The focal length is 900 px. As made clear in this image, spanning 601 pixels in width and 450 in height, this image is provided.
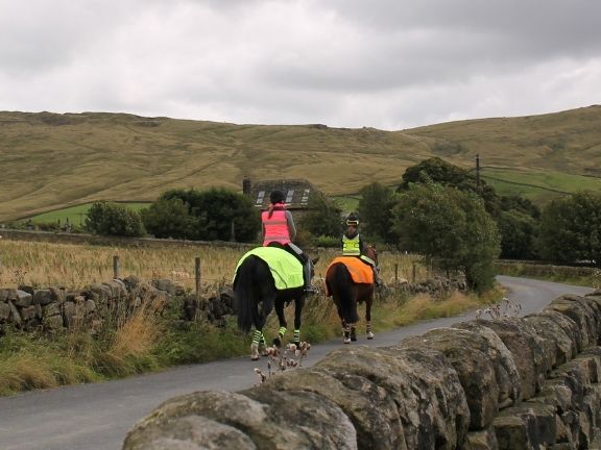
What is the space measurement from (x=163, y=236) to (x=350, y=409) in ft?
242

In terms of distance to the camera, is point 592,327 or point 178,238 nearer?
point 592,327

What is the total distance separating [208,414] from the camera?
3097mm

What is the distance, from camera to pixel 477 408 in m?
5.04

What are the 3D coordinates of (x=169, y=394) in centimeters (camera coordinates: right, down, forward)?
(-149, 193, 1023)

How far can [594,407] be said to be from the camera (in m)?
7.24

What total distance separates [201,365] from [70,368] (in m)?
2.43

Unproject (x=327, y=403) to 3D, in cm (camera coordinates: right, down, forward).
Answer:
(10, 70, 357)

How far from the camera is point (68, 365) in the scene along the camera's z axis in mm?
11823

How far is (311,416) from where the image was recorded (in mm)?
3413

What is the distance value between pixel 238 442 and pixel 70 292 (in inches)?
420

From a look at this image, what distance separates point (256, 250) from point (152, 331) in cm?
249

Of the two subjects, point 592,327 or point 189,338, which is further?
point 189,338

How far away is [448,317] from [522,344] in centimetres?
2047

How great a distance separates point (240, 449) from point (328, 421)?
0.61 metres

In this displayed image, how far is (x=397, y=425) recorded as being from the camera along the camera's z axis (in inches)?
156

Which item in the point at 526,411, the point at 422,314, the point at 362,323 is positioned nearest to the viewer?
the point at 526,411

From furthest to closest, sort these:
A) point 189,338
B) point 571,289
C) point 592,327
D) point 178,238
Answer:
point 178,238, point 571,289, point 189,338, point 592,327

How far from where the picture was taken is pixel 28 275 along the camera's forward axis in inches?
694

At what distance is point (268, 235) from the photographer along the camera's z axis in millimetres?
13164

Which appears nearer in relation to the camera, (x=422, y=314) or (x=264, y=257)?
(x=264, y=257)

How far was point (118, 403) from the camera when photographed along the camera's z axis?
9.78 m

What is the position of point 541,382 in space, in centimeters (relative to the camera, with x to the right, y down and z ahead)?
(168, 110, 640)
